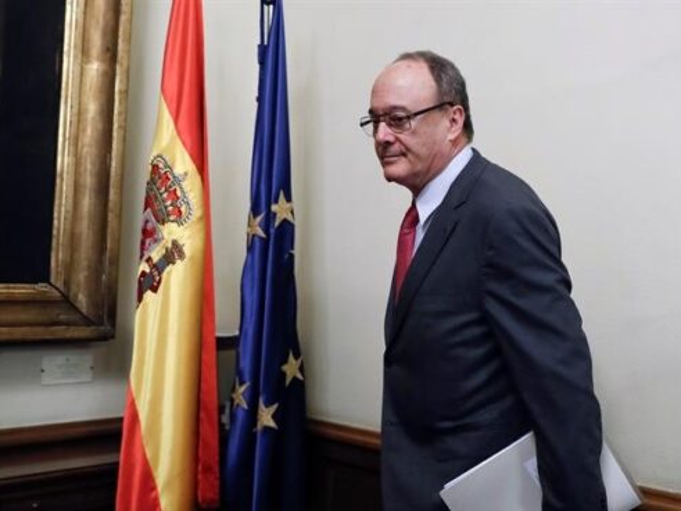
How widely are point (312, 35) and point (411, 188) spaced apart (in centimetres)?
115

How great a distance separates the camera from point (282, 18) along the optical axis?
2254 mm

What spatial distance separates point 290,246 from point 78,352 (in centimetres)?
66

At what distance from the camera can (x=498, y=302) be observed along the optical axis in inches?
49.0

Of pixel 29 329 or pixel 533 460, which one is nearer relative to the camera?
pixel 533 460

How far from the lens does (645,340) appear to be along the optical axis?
5.21ft

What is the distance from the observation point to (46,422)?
6.93 feet

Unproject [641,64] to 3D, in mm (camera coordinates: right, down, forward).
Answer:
(658, -417, 1627)

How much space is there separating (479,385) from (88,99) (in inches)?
53.7

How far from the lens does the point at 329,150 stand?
242cm

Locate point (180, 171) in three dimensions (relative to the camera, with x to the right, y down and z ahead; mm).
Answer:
(-431, -228, 2090)

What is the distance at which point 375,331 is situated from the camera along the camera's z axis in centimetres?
223

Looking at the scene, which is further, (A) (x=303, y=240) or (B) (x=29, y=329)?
(A) (x=303, y=240)

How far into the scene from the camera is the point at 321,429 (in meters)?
2.31

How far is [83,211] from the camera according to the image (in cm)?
208

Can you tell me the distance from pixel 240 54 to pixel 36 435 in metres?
1.33

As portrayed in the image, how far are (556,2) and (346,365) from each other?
1.19m

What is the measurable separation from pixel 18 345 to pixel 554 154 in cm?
146

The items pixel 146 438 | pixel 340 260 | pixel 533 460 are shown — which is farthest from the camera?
pixel 340 260

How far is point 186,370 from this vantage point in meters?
2.02

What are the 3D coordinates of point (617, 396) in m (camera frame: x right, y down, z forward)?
(0.61, 0.31, 1.63)

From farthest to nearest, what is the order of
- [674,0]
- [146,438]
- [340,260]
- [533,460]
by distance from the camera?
[340,260] > [146,438] > [674,0] > [533,460]

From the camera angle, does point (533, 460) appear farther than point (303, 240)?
No
